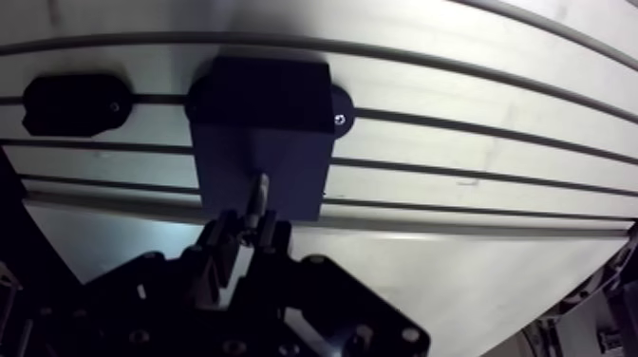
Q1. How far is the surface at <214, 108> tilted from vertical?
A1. 4 degrees

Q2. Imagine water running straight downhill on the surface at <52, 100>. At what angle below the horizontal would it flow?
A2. 27 degrees

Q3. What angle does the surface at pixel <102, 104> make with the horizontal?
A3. 17 degrees

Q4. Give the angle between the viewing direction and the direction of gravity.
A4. 47 degrees

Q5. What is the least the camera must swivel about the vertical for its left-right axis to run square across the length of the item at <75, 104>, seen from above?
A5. 80 degrees

